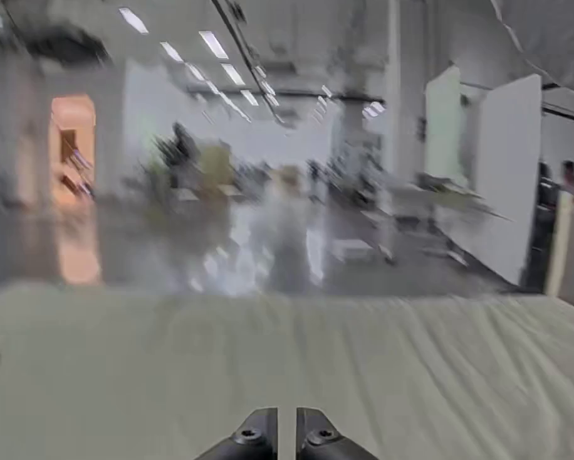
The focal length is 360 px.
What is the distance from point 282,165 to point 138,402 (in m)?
7.02

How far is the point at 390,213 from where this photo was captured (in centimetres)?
558.9

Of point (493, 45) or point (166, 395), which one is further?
point (493, 45)

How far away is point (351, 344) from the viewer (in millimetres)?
764

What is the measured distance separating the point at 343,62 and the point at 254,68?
6.166 feet

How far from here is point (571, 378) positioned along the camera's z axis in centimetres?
55.9

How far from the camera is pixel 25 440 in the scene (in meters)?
0.37

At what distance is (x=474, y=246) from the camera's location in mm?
3470

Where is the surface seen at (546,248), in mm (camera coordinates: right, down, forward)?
(2857, 158, 3275)

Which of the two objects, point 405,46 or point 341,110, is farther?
point 341,110

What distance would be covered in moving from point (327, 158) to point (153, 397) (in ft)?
23.04

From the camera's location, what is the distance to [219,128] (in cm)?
715.6

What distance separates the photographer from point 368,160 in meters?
7.21

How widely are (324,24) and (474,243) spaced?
5.76 m

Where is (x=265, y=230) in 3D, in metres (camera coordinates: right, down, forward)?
(-0.291, -0.002, 4.793)

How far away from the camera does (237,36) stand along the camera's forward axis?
6986mm

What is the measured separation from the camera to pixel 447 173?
3820 mm

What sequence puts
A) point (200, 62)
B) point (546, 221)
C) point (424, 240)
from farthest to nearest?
1. point (200, 62)
2. point (424, 240)
3. point (546, 221)

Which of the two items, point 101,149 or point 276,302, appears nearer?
point 276,302

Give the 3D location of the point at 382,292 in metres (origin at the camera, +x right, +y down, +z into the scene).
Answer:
(0.714, 0.462, 2.573)

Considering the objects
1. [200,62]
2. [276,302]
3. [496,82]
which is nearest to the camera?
[276,302]

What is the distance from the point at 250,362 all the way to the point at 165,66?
24.874 ft

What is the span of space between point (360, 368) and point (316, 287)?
202.1cm
